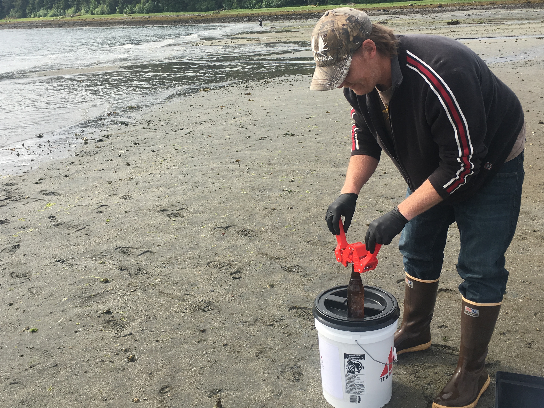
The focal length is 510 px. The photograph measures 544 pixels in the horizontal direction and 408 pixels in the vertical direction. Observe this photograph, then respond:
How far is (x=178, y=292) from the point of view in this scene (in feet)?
12.6

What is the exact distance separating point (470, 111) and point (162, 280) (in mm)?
2735

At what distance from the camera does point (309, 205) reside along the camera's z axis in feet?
17.2

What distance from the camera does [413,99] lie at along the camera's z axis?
2.17m

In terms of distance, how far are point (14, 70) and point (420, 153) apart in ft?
84.0

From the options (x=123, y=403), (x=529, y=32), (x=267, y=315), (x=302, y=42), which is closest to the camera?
(x=123, y=403)

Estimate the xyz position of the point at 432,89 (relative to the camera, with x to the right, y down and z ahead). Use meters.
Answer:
(0.66, -0.47, 2.07)

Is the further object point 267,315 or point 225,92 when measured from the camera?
point 225,92

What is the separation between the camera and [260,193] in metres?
5.65

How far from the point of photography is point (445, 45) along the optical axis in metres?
2.12

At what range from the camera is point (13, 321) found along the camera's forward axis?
3571 millimetres

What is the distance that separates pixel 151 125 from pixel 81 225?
4.86 metres

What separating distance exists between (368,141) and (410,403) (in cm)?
140

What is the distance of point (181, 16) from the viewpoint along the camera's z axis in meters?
77.8

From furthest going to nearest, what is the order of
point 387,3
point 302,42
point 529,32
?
1. point 387,3
2. point 302,42
3. point 529,32

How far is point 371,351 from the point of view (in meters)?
2.43

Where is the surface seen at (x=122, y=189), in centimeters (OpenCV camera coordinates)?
(-177, -17, 608)

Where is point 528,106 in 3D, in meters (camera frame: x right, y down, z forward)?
(4.27, -1.62, 8.38)

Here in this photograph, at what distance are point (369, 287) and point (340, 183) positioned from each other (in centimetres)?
311

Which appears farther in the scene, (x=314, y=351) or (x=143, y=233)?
(x=143, y=233)

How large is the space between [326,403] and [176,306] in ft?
4.56

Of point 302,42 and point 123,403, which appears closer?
point 123,403

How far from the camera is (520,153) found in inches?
94.1
